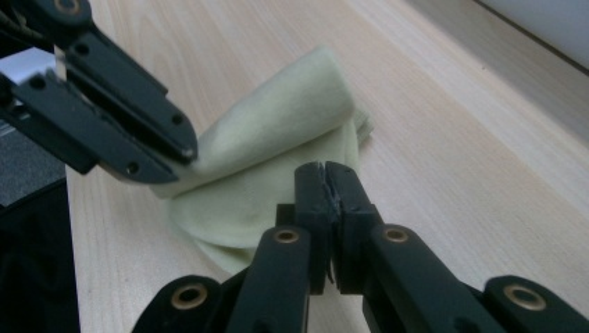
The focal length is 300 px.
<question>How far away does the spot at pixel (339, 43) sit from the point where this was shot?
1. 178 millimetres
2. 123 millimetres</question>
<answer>1.</answer>
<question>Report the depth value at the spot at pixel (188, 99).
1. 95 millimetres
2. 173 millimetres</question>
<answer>2.</answer>
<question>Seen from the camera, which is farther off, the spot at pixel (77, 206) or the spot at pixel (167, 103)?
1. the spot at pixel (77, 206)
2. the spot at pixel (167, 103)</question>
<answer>1.</answer>
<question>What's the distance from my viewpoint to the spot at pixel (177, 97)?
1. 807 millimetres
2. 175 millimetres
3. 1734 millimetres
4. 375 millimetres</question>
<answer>2.</answer>
